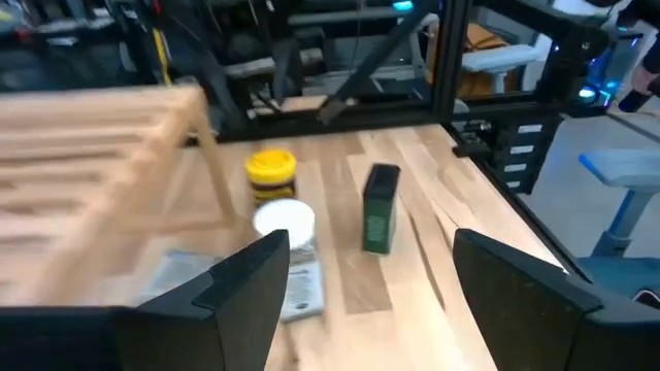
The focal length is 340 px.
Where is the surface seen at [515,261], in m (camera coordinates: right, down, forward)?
(0.042, 0.017, 0.077)

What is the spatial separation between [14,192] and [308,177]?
345 mm

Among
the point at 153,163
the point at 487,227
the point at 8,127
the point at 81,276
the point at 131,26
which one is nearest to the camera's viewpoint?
the point at 81,276

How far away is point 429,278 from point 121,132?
1.011 feet

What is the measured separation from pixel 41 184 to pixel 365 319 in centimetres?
26.5

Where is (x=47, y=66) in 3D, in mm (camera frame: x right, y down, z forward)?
(-2325, -1000, 2694)

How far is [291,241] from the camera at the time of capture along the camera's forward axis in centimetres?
24.5

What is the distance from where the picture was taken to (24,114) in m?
0.284

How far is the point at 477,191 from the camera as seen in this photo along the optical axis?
0.458 meters

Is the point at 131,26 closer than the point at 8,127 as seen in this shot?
No

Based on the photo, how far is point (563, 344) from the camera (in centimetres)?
5.8

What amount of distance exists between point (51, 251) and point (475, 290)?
7.11 inches

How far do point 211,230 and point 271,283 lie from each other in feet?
1.151

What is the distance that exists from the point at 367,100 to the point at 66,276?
1.936ft

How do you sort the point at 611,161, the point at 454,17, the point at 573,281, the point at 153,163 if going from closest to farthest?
the point at 573,281 < the point at 153,163 < the point at 454,17 < the point at 611,161

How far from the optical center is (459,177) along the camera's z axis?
19.11 inches

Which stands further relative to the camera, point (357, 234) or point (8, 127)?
point (357, 234)

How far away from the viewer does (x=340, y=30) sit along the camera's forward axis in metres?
0.916

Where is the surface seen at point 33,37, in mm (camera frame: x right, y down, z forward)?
(-1356, -686, 1498)

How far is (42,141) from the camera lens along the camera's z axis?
0.252 meters

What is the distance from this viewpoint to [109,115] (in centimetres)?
28.3

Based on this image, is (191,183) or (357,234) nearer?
(357,234)

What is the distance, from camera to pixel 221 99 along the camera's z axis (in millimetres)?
358
